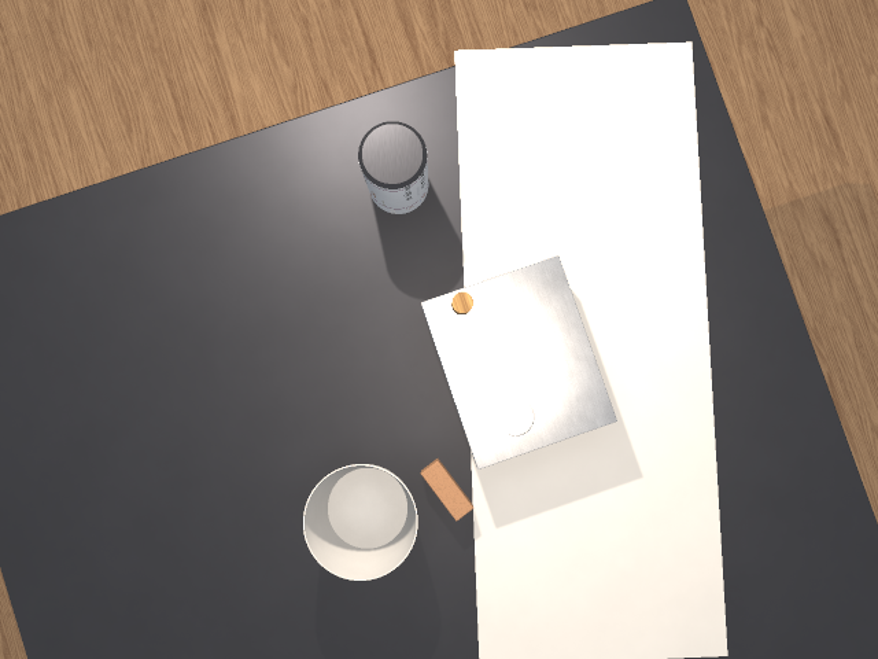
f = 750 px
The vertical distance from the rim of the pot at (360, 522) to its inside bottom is 7.6 cm.
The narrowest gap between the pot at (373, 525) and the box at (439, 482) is 2.1 cm.
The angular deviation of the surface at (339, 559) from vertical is 9°.
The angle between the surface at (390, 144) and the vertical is 90°.
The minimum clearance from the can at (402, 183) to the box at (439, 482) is 27.0 cm.
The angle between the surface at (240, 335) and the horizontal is 0°.
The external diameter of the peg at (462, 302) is 2.2 cm.
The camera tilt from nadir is 3°.
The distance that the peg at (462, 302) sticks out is 2.7 cm.
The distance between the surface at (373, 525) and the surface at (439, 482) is 8.9 cm.
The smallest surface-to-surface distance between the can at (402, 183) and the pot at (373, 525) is 26.6 cm.
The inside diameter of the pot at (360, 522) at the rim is 11.0 cm.
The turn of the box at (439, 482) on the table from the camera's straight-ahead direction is 40°.
